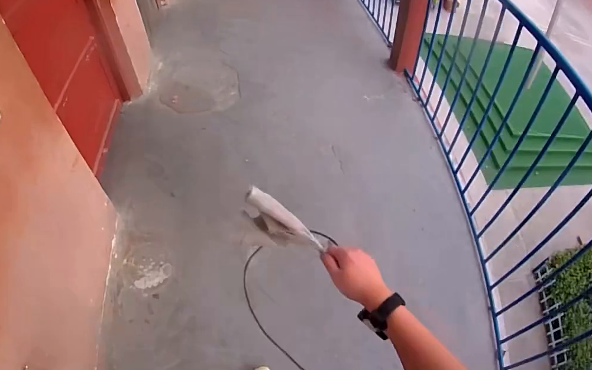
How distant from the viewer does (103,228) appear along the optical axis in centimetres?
150.0

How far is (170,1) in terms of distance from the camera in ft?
9.06

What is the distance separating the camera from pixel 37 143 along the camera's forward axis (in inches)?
38.99

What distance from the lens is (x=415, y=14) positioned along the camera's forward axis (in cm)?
205.6

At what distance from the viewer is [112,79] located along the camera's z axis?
192.9 centimetres

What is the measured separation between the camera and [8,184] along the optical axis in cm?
83.0

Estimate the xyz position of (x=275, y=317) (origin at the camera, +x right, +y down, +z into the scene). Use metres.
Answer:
(-0.068, 0.557, 1.475)

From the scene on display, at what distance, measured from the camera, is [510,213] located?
6319 millimetres

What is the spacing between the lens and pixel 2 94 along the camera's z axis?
0.79 meters

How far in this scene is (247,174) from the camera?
1.83 metres
